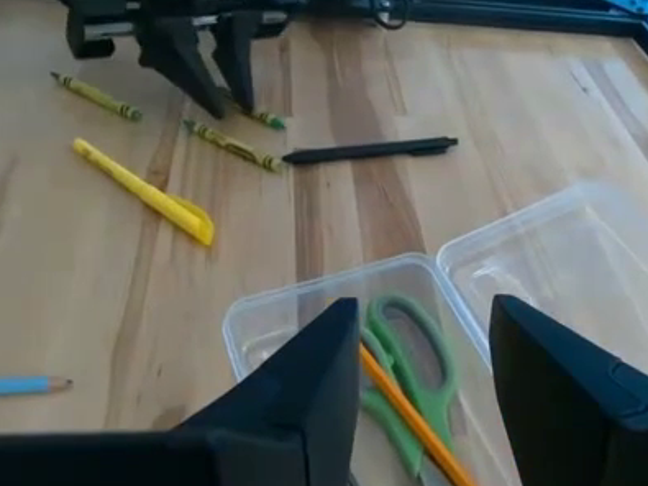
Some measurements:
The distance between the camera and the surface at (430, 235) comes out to 37.4 cm.
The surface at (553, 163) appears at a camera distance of 43.7 cm.
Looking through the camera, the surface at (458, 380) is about 29.8 cm away.
